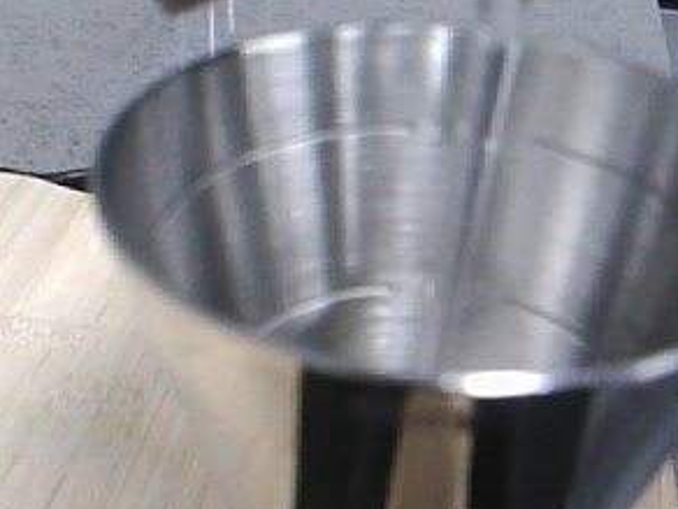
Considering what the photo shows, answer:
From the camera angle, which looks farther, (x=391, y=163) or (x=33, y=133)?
(x=33, y=133)

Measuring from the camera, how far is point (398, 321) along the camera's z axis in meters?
0.125

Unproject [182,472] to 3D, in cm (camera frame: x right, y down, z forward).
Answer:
(-3.3, 4.6, 24.0)

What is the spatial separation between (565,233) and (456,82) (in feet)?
0.062

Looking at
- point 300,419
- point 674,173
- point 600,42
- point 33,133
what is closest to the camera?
point 300,419

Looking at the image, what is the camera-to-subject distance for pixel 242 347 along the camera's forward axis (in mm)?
71

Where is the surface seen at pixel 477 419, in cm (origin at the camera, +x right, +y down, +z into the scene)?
(0.8, 1.0, 6.7)

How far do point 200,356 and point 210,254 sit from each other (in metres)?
0.032

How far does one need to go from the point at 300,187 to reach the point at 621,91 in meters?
0.032

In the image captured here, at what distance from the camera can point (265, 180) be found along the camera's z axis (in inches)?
4.40

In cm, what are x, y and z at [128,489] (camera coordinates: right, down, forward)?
(-4.3, 4.8, 23.5)

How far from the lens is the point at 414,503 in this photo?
7.3 centimetres

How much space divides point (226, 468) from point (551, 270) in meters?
0.048

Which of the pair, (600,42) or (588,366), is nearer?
(588,366)

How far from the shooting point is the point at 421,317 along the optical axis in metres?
0.125

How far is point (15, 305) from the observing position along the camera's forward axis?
0.939 feet

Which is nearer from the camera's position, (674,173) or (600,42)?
(674,173)

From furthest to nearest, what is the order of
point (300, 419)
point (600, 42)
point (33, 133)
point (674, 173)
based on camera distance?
point (600, 42) → point (33, 133) → point (674, 173) → point (300, 419)

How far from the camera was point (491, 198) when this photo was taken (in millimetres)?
119

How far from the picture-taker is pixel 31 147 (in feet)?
1.293

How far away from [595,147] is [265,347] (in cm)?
5.3

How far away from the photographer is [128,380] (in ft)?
0.870
